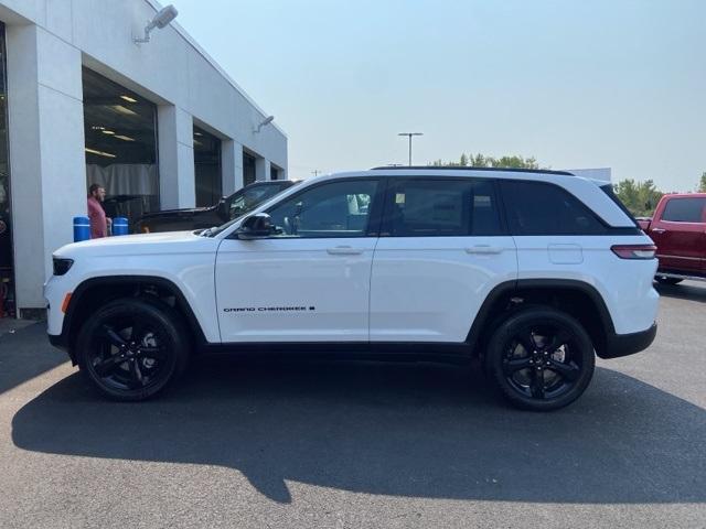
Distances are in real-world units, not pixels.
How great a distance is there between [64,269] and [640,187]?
77.8m

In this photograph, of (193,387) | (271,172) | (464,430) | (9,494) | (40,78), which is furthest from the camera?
(271,172)

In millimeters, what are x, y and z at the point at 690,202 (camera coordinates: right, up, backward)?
(6360, 1176, -11406)

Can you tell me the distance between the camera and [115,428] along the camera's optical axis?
4.38m

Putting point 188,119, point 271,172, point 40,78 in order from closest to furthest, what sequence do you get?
point 40,78
point 188,119
point 271,172

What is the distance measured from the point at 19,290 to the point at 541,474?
24.2ft

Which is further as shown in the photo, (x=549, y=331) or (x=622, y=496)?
(x=549, y=331)

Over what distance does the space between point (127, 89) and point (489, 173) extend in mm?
9380

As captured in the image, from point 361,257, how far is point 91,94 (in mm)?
9872

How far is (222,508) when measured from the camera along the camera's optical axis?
10.8 feet

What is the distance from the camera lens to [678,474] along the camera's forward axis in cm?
376

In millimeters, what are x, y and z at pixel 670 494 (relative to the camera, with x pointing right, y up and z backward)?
(1837, -1333, -3502)

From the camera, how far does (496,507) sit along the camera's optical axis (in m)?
3.35

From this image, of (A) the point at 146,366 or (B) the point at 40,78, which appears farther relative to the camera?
(B) the point at 40,78

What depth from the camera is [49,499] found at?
132 inches

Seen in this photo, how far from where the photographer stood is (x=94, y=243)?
499 centimetres

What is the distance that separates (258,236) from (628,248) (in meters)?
2.87

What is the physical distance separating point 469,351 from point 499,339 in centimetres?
25

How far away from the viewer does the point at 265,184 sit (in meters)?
11.3

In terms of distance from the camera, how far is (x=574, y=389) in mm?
4777

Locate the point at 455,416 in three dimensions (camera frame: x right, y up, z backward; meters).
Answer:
(0.79, -1.18, -4.71)

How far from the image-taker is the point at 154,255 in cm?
476
